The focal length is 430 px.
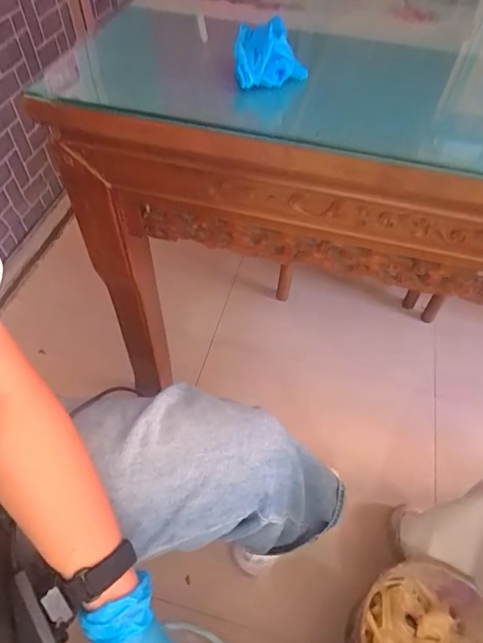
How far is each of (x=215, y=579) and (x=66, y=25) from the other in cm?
133.0

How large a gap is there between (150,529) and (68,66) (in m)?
1.210

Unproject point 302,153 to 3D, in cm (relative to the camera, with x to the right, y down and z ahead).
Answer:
(5.6, -15.3, 39.3)

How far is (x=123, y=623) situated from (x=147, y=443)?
14.9cm

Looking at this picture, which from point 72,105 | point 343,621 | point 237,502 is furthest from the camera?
point 343,621

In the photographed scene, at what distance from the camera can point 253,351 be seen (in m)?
1.075

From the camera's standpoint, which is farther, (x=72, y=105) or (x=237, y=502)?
(x=237, y=502)

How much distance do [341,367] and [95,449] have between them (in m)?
0.728

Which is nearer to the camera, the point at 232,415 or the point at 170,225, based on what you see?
the point at 232,415

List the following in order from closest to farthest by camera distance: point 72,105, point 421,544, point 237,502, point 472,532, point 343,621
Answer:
point 72,105 < point 237,502 < point 472,532 < point 421,544 < point 343,621

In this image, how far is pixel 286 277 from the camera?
1091 millimetres

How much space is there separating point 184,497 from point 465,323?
0.955 m

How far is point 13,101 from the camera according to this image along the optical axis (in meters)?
1.000

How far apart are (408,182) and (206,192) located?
0.678ft

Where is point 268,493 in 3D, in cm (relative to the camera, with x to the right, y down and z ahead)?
(3.0, 19.1, 47.8)

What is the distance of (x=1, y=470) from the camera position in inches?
13.84

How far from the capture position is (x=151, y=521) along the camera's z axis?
42.8 cm

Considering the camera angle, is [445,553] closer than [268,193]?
No

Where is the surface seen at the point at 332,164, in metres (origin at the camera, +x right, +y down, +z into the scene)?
(0.085, -0.145, 0.398)

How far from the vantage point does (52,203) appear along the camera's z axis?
1199 mm

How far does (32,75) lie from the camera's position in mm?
1029

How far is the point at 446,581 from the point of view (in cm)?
65.8

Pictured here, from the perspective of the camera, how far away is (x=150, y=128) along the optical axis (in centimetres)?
41.1
